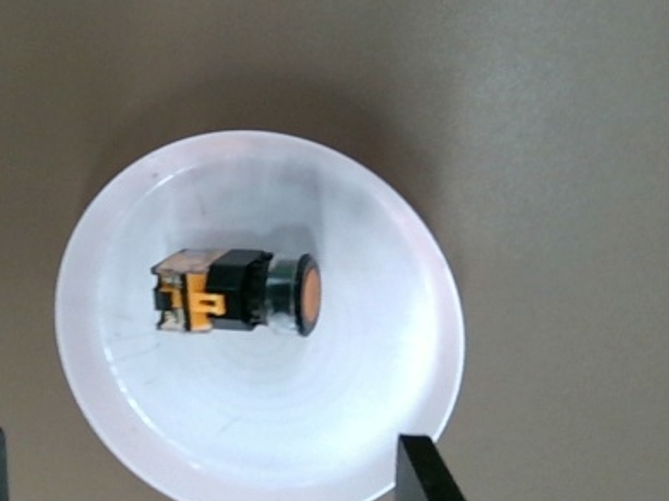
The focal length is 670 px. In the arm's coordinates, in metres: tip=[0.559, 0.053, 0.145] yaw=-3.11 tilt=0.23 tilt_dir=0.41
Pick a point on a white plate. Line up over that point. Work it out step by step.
White plate: at (259, 428)
Where the gripper would land: (279, 303)
Gap right in the image ≈ -0.015 m
Gap up in the image ≈ -0.078 m
Image right, in the arm's axes = (cos(yaw), sin(yaw)) = (cos(-3.11), sin(-3.11)) = (-1.000, -0.032)
Image up, in the arm's axes = (-sin(yaw), cos(yaw)) = (0.032, -1.000)
Move = gap right × image right + gap up × image up = -0.015 × (-1.000, -0.032) + (-0.078) × (0.032, -1.000) = (0.013, 0.078) m
Target = tip + move = (0.559, 0.053) + (0.013, 0.078) = (0.572, 0.131) m
Length of the move = √(0.013² + 0.078²) = 0.079 m
Lined up before moving (within 0.02 m)? 0.079 ≥ 0.02, so no
